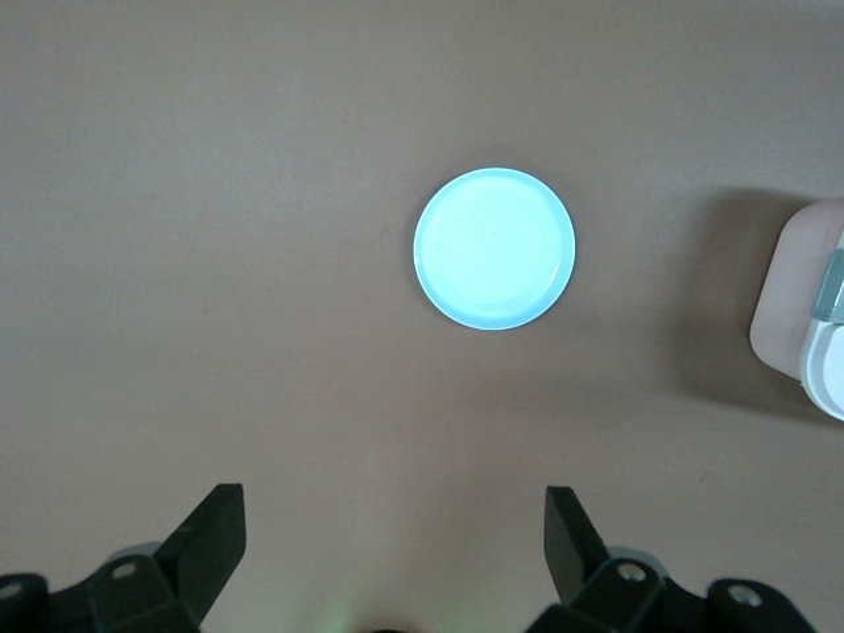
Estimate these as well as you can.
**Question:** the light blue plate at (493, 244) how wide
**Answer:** roughly 18.4cm

